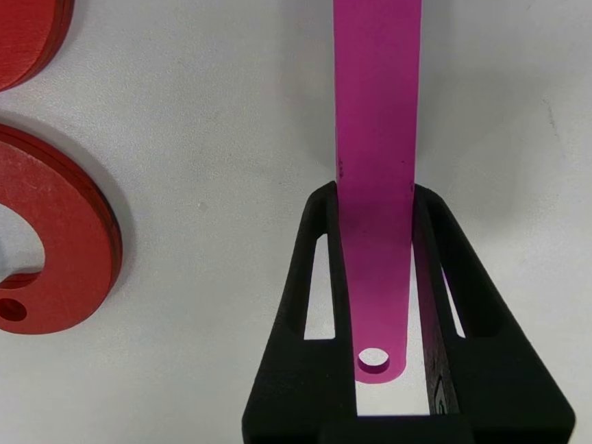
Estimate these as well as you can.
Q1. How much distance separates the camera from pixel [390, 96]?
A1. Roughly 0.098 m.

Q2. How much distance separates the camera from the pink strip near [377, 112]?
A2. Roughly 0.099 m.

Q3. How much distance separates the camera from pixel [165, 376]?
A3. Roughly 0.175 m.

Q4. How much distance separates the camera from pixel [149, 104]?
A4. Roughly 0.124 m.

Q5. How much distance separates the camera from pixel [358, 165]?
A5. Roughly 0.105 m.

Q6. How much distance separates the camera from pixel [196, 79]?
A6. Roughly 0.120 m.

